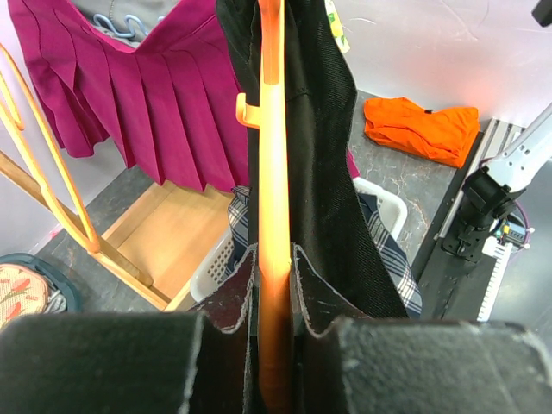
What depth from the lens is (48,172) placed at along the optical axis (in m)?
0.702

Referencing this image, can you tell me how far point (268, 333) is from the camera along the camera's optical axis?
0.107 metres

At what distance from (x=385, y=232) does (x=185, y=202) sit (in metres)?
0.464

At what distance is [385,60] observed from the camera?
0.870m

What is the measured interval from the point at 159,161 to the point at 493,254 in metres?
0.681

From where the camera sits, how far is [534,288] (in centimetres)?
61.8

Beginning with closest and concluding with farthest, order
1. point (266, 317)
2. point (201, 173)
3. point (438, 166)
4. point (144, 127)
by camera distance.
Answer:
1. point (266, 317)
2. point (144, 127)
3. point (201, 173)
4. point (438, 166)

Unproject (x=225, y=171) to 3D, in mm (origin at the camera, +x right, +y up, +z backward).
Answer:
(-104, 70, -633)

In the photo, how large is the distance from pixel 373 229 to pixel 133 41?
0.438 metres

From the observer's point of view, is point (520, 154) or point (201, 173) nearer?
point (520, 154)

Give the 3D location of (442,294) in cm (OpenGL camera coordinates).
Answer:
(30.0, -16.0, -62.4)

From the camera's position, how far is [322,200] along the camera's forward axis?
0.173 m

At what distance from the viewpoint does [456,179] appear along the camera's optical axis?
2.481 feet

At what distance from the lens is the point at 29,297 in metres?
0.582

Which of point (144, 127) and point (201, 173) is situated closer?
point (144, 127)

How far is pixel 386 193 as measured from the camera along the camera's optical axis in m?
0.624
